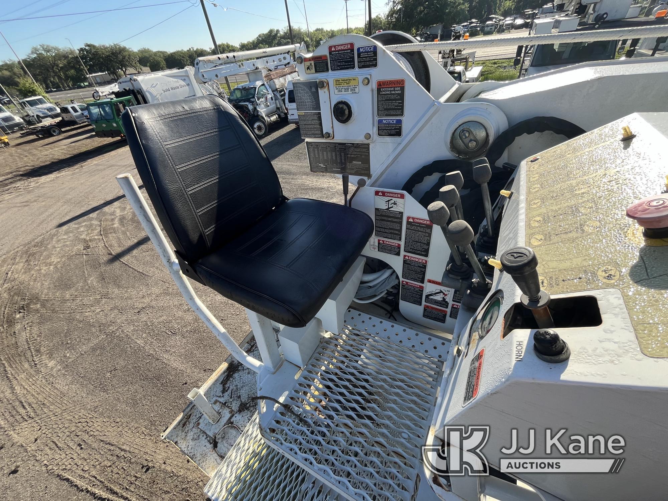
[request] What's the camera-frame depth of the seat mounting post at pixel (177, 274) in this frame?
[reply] About 97.9 cm.
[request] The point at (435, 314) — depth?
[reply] About 119.3 cm.
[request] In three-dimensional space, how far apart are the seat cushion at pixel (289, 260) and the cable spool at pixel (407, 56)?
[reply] About 105.5 cm.
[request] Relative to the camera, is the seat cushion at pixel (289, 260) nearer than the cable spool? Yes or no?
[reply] Yes.
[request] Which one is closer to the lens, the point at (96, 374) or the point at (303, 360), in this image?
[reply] The point at (303, 360).
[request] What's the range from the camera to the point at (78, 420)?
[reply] About 143.1 cm.
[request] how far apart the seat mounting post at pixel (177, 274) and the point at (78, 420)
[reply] About 97.5 cm.
